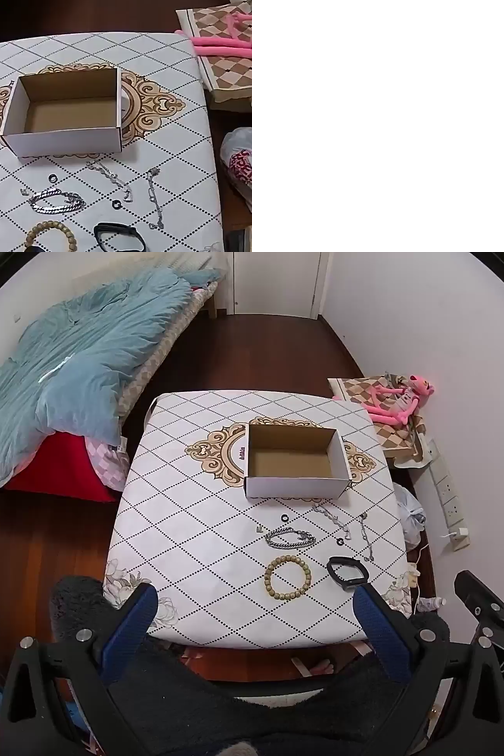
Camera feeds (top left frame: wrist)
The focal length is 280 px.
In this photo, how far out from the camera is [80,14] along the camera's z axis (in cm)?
141.7

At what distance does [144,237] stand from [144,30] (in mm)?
1146

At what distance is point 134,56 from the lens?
561mm

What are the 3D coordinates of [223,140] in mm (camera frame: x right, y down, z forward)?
(332, 44, 916)

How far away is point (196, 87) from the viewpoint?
0.51m

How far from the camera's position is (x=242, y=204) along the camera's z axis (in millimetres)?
794

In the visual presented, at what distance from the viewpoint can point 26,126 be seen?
468mm

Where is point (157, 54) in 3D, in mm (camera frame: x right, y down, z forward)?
(62, -151, 564)

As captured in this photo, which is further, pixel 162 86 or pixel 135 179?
pixel 162 86

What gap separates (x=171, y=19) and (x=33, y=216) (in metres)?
1.27

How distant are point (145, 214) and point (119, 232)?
4.6 cm

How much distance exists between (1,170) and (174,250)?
301 mm

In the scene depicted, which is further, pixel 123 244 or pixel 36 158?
pixel 36 158

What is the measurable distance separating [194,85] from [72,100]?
0.23 metres

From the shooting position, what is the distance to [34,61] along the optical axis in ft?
1.87

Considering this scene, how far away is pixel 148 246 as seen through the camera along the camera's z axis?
352 millimetres

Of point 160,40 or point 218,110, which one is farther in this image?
point 218,110

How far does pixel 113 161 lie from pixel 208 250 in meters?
0.19

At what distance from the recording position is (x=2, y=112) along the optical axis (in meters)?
0.49

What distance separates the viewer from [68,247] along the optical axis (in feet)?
1.16

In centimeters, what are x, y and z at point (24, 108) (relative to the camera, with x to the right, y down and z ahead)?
(-17.9, -3.4, 47.0)

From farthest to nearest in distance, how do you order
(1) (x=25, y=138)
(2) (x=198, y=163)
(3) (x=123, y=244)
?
(2) (x=198, y=163) > (1) (x=25, y=138) > (3) (x=123, y=244)

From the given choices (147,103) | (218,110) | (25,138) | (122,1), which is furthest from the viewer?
(122,1)
